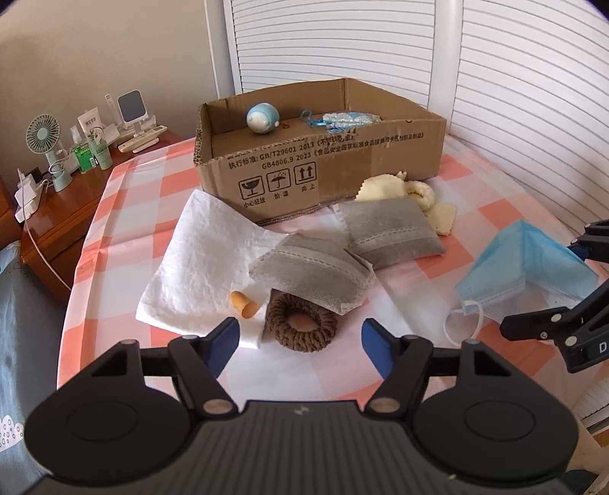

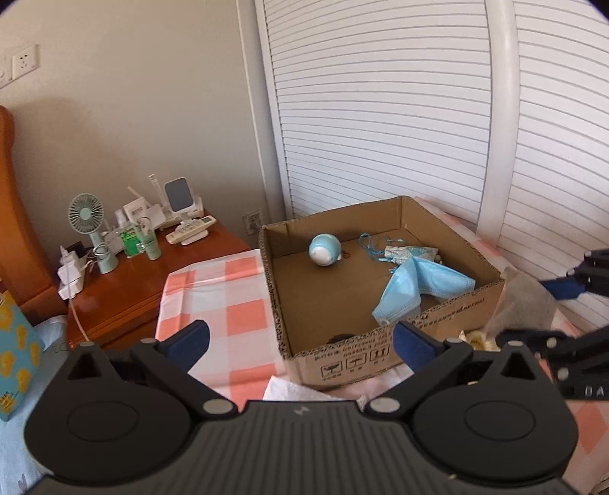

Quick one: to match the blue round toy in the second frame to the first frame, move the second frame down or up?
up

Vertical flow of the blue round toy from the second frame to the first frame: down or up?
up

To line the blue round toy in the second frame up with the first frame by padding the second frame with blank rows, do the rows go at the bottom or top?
bottom

